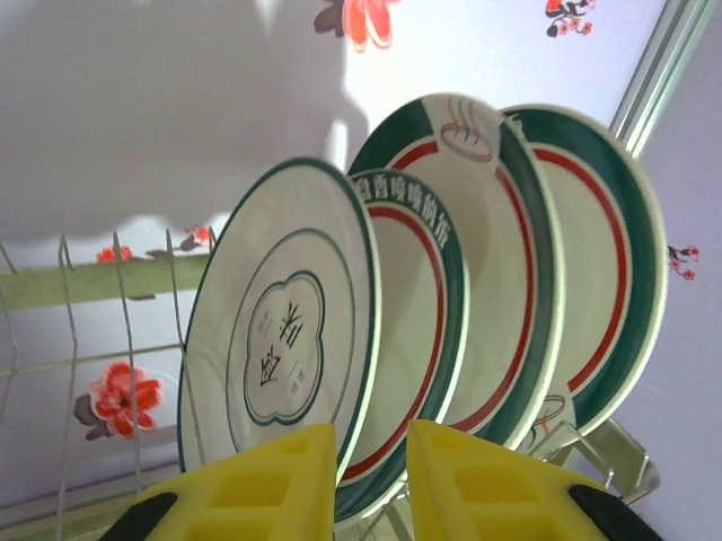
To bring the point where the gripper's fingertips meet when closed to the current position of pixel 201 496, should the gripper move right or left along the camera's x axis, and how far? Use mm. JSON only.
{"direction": "left", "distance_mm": 25}

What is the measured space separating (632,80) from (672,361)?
0.348 m

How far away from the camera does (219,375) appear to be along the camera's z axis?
250 mm

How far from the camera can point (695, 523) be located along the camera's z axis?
53.9 cm

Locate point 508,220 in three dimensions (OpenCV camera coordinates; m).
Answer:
(0.062, -0.022, 0.188)

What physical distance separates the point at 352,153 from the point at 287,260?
0.789 feet

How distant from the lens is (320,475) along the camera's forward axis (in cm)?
7.1

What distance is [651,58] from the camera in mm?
498

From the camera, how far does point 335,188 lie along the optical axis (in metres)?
0.183

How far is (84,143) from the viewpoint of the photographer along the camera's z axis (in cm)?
33.8

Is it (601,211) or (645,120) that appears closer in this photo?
(601,211)

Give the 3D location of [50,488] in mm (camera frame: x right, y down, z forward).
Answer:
(-365, 253, 505)

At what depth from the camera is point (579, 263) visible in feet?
0.711

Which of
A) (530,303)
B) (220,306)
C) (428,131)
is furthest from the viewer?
(220,306)

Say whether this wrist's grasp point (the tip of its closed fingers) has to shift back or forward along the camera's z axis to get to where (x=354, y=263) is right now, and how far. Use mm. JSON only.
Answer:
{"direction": "forward", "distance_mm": 78}

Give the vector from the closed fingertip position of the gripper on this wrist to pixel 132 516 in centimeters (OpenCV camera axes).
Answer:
(-3.3, -0.3, -3.4)

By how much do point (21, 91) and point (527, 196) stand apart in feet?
1.139

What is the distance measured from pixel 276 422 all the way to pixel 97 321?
1.030 feet

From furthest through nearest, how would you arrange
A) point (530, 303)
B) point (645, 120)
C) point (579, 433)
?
1. point (645, 120)
2. point (579, 433)
3. point (530, 303)

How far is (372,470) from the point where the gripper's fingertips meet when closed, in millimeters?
87

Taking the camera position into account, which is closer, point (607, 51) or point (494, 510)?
point (494, 510)

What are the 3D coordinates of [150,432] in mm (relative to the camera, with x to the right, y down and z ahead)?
(-257, 194, 524)

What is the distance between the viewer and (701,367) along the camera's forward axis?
51.6 cm

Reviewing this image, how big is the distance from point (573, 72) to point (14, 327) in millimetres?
620

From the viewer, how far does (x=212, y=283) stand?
0.891 ft

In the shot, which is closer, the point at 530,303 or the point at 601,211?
the point at 530,303

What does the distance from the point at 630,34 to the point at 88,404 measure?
28.30 inches
